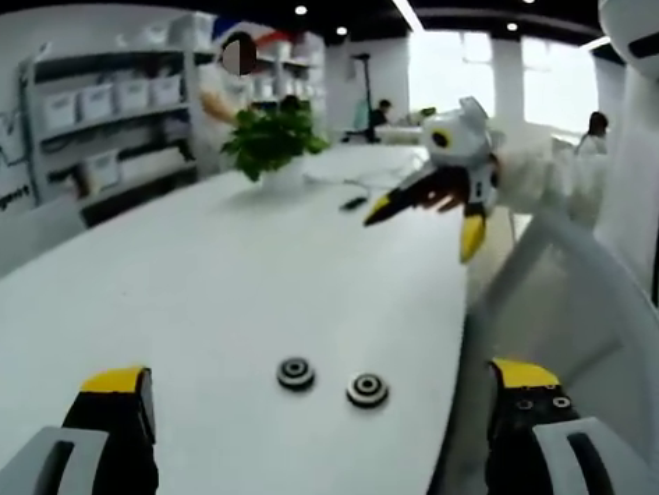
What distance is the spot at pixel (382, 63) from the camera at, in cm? Approximately 451.2 cm.
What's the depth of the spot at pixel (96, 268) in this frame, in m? Depth: 0.574 m.
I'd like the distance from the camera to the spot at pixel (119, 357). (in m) About 0.330 m from the camera.
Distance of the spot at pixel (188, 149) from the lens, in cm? Estimated at 265.1 cm.
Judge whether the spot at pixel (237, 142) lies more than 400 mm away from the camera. yep
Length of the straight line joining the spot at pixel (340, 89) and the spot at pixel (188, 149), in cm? Roughly 323.0 cm.
